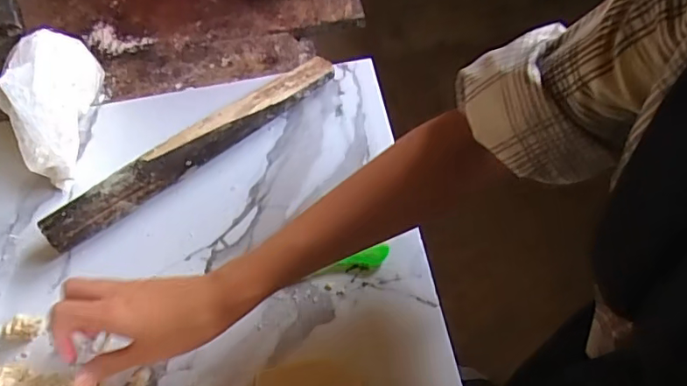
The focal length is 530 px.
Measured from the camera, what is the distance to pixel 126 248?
470mm

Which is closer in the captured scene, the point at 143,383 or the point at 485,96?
the point at 485,96

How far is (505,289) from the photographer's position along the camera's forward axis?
1368 mm

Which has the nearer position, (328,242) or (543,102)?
(543,102)

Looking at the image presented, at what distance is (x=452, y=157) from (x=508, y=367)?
1147 mm

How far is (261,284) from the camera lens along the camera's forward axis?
0.355 m

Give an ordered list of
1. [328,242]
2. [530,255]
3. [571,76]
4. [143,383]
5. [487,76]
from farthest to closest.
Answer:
[530,255] → [143,383] → [328,242] → [487,76] → [571,76]

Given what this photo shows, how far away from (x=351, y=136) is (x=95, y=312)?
28.6 cm

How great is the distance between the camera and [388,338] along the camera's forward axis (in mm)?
429

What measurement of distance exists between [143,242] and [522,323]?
1144 millimetres

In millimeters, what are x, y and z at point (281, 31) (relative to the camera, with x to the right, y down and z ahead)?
(-72, -186, 614)

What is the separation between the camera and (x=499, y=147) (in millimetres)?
328

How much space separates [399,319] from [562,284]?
1089 mm

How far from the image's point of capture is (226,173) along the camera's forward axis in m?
0.505

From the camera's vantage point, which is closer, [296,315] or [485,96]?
[485,96]

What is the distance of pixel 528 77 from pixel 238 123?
0.275 meters

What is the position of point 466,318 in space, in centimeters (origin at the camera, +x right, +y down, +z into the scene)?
(31.4, 32.1, 135.4)

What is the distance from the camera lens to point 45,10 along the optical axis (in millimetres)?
643

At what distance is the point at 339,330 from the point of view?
43.2 cm

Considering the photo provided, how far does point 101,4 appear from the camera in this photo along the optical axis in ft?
2.095

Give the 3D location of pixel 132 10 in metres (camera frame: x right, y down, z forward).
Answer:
(-0.250, -0.216, 0.627)

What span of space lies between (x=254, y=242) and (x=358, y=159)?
127 mm

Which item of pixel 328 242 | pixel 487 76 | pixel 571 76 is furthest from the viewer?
pixel 328 242
